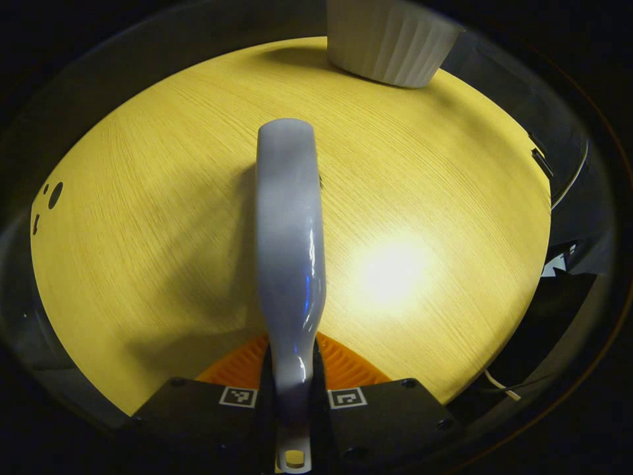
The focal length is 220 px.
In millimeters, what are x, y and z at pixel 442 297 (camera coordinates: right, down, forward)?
(126, 65, 171)

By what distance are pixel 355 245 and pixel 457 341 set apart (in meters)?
0.173

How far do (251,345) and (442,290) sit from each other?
0.176 m

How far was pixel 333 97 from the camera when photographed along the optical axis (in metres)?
0.206

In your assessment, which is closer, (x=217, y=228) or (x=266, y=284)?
(x=266, y=284)

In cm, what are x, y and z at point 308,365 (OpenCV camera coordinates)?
(-0.2, 7.0, 8.4)

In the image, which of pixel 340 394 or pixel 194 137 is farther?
pixel 194 137

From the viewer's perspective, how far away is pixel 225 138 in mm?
171

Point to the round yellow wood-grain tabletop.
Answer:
(150,218)

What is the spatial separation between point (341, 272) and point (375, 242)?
41mm

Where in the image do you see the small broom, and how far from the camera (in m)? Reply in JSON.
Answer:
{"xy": [290, 237], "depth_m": 0.089}

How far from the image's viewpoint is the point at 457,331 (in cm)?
16.4

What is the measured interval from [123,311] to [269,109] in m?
0.287

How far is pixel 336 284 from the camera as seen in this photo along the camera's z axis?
0.162m

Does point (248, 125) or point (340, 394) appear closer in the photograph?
point (340, 394)

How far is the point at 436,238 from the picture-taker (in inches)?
7.20

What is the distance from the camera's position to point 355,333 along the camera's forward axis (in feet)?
0.511

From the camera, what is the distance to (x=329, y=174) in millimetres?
181

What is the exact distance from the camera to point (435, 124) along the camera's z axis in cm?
22.4
